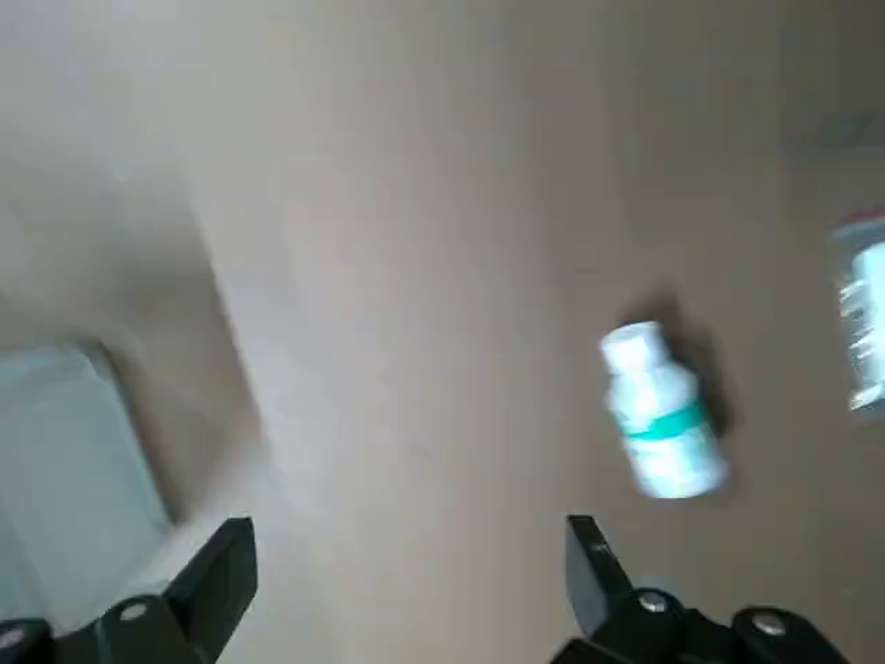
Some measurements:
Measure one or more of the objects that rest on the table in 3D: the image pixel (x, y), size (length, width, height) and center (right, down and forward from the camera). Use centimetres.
1. white plastic bottle: [669, 441]; [10.4, 5.0, 4.2]; [12.7, 4.3, 31.9] cm

